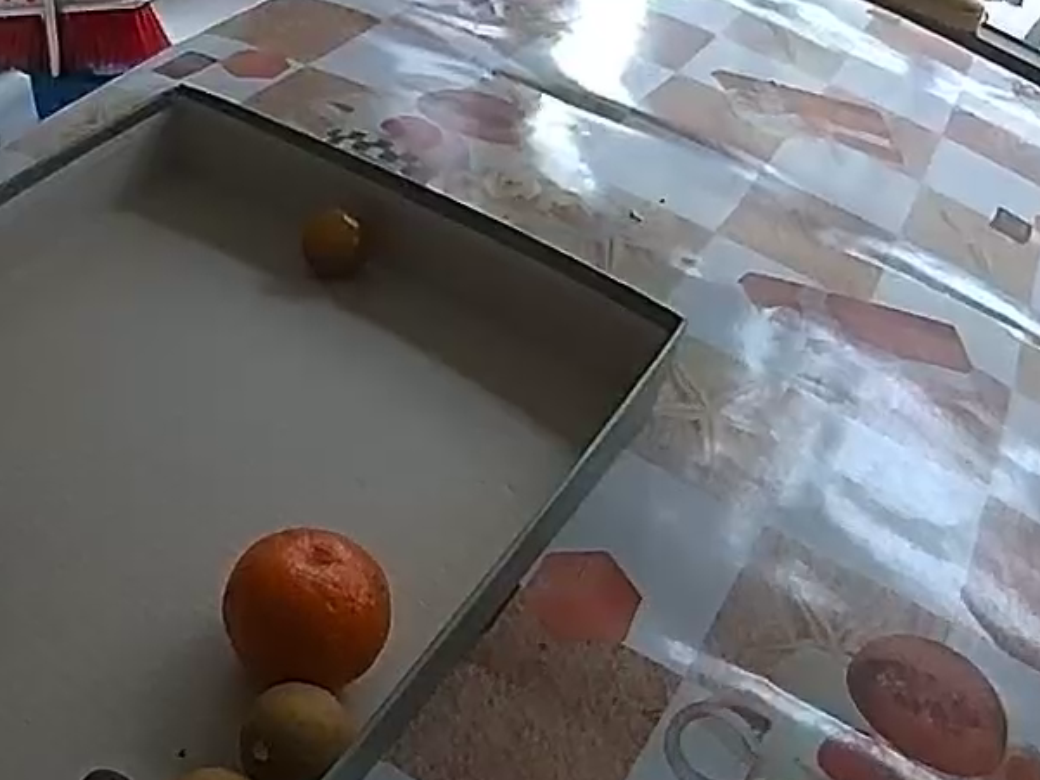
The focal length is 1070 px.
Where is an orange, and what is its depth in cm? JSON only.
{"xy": [307, 595], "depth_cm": 23.4}
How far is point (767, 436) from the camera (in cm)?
33.3
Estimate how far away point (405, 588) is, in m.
0.276
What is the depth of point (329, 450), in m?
0.302
